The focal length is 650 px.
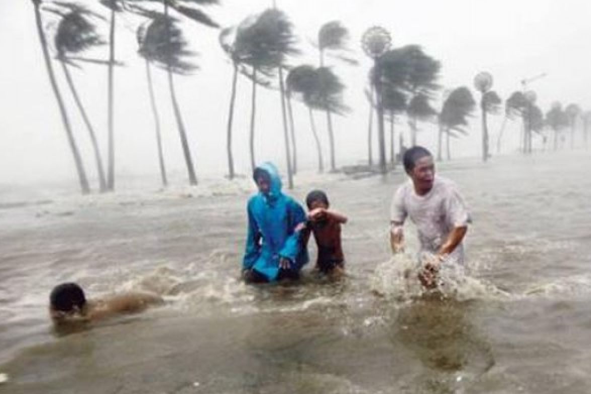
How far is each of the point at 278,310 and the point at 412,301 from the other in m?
1.15

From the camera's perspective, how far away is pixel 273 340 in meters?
4.61

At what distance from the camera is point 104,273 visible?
860 cm

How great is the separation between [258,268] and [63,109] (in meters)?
24.8

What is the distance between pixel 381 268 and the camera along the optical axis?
5.96 meters

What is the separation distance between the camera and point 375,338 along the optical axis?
4483 mm

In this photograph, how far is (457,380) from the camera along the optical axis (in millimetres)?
3507

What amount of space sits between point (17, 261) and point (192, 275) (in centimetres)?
376

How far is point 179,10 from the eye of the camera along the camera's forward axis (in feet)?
105

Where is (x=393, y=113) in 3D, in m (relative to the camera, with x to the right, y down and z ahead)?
(8.65, -7.36, 57.29)

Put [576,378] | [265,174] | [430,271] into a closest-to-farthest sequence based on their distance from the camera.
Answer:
[576,378] → [430,271] → [265,174]

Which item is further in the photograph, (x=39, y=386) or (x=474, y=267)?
(x=474, y=267)

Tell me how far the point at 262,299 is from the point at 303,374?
2346 millimetres

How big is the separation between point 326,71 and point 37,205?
27.5 meters

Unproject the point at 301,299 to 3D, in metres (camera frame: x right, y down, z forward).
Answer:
(0.06, 0.95, 6.01)

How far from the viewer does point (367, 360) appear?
401 centimetres

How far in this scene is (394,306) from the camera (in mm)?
5358

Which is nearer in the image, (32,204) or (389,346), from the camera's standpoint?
(389,346)

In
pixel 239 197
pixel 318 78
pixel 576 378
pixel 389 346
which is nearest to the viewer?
pixel 576 378

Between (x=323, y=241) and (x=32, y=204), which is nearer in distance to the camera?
(x=323, y=241)

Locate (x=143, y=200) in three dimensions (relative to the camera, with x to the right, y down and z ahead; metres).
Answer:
(-6.25, 0.13, 26.66)

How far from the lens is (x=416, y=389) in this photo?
3.44 meters

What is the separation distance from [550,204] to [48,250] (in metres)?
10.2
